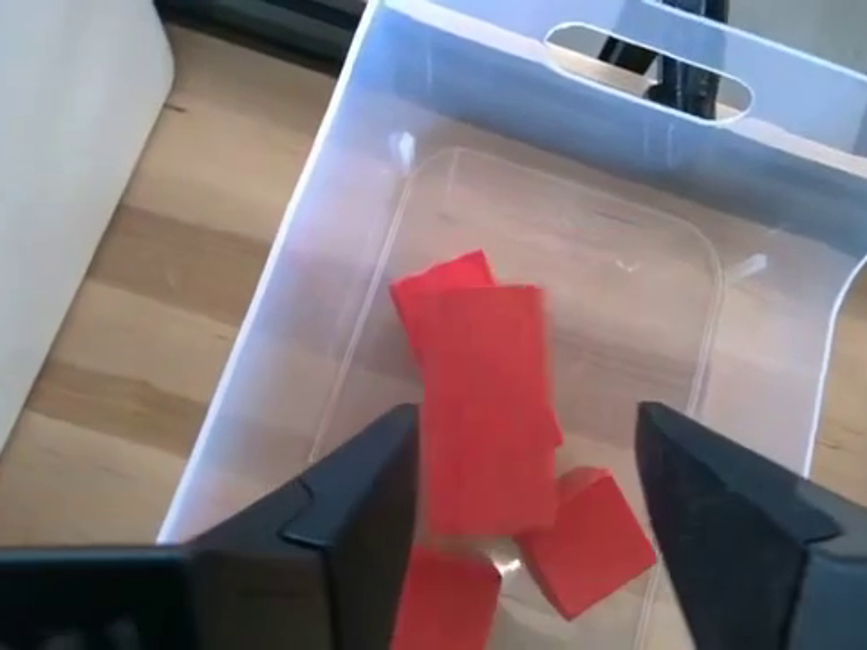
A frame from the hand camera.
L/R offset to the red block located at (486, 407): Left by 0.4 inches
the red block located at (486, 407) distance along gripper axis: 0.9 inches
